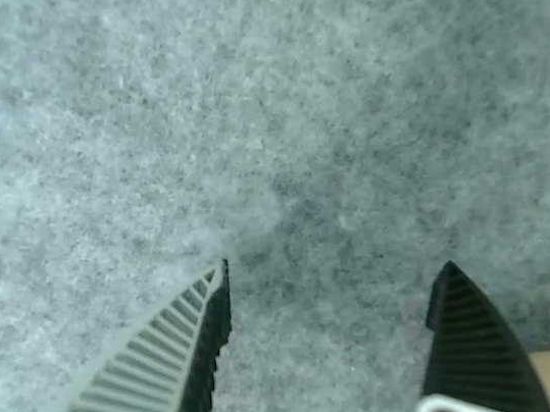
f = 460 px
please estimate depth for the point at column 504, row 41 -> 14.6 centimeters
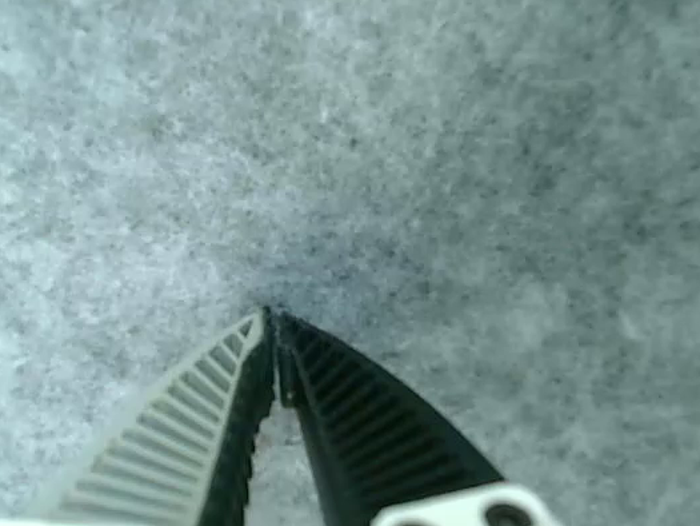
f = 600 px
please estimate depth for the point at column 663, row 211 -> 15.2 centimeters
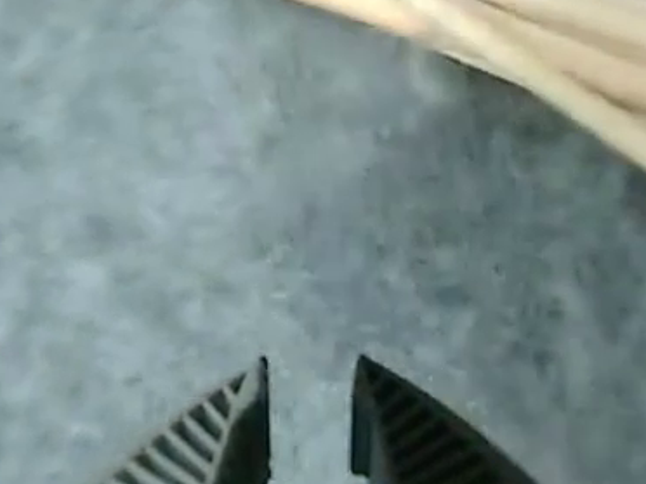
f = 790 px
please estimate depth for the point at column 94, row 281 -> 14.7 centimeters
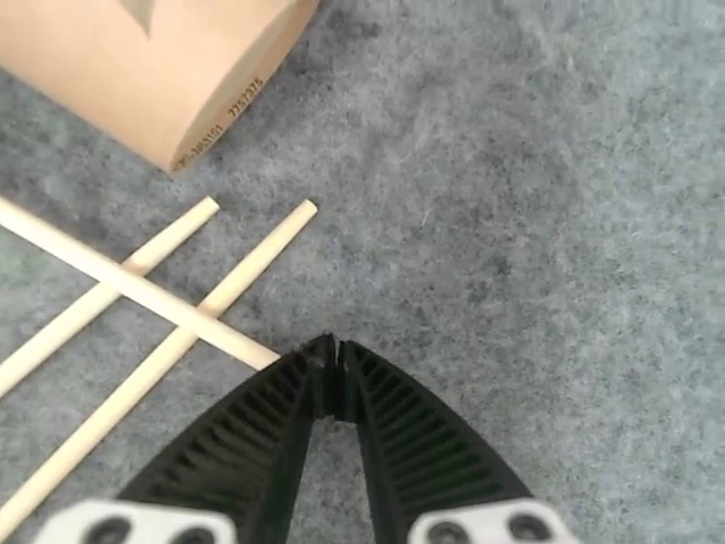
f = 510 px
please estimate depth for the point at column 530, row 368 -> 15.2 centimeters
